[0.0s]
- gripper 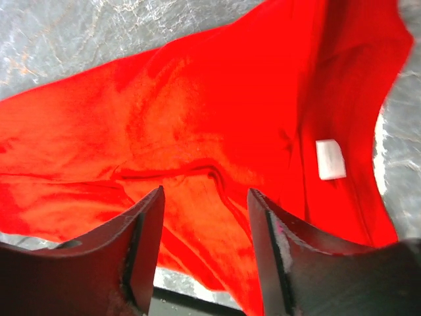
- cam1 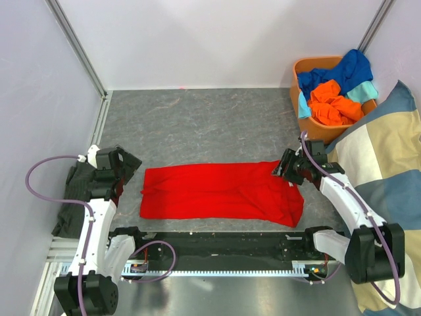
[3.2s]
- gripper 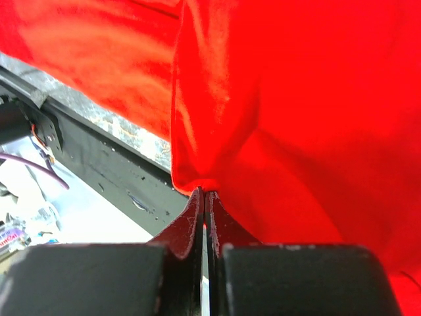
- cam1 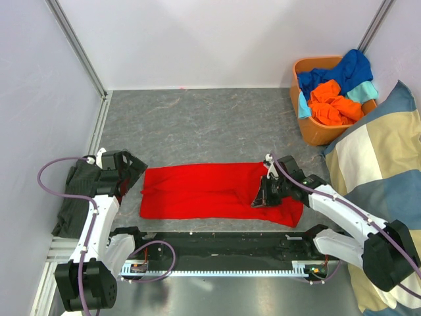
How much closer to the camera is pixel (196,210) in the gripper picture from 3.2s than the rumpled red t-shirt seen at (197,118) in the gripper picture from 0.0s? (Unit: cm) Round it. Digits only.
10

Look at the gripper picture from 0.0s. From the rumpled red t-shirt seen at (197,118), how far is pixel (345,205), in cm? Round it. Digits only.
13

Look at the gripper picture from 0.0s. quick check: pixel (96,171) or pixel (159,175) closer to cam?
pixel (159,175)

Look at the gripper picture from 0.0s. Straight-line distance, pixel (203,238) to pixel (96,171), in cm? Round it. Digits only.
15

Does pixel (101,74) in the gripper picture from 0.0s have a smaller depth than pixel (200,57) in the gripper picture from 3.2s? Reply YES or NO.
NO.

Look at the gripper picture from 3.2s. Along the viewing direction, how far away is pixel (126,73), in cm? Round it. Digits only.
23

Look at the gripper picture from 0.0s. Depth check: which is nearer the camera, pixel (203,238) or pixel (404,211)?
pixel (404,211)

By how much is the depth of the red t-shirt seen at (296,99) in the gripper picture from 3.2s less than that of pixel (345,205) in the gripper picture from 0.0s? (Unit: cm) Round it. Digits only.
3

